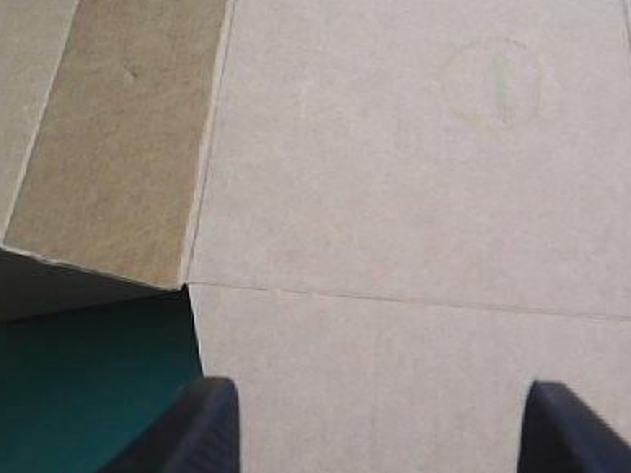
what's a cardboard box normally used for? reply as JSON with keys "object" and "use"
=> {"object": "cardboard box", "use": "packing, storing or shipping items"}
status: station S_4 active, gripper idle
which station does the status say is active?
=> Station S_4
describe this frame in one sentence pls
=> A wrist camera looks down at creased brown cardboard with a faint circular mark, with a dark green surface at the lower left and dark gripper fingers at the bottom edge.
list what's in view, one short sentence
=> Folded cardboard, a dark green surface, and two dark gripper fingertips.
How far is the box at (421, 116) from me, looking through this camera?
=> ~34.3 cm
